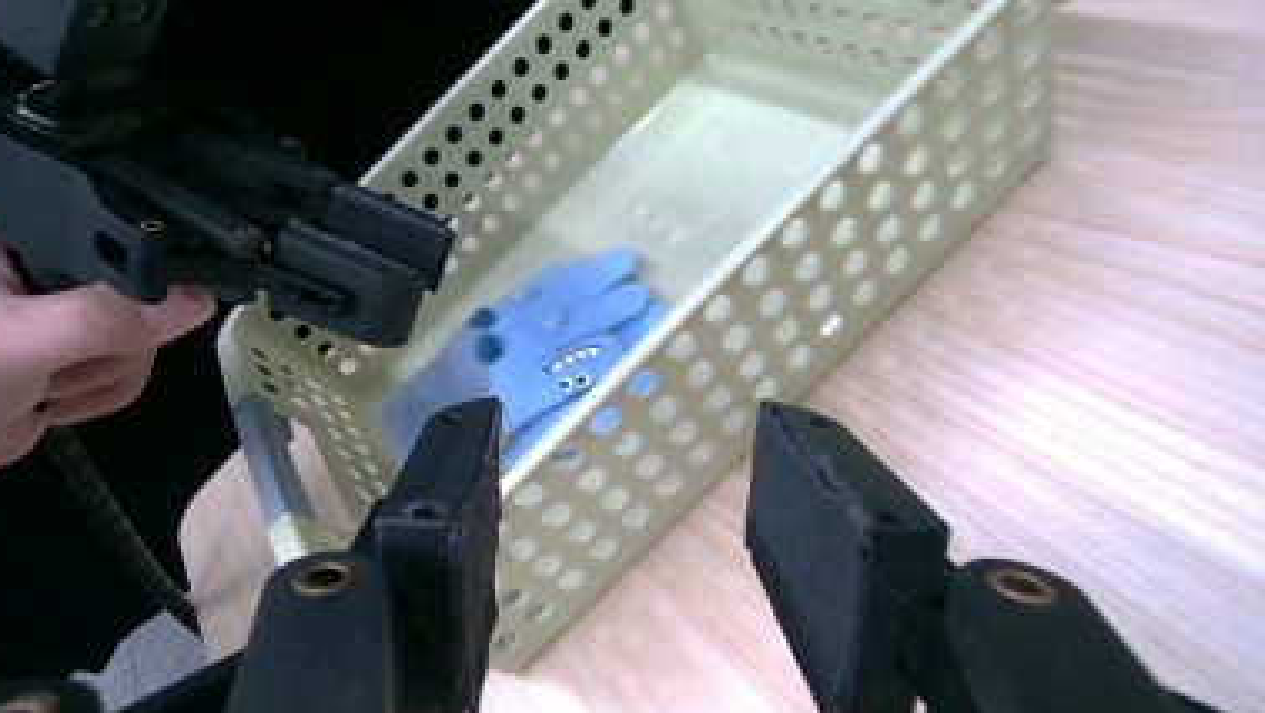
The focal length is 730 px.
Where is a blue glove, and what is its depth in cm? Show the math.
Position in the image: (537, 343)
Endpoints: (388, 441), (637, 284)
Apparent size = sqrt((637 - 388)**2 + (441 - 284)**2) = 294 px
Real size ~ 13.4 cm
Distance from the camera = focal length * real size / apparent size = 730 * 13.4 / 294 = 33.3 cm
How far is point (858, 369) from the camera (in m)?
0.251
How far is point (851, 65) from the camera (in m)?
0.305
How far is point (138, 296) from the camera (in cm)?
17.6
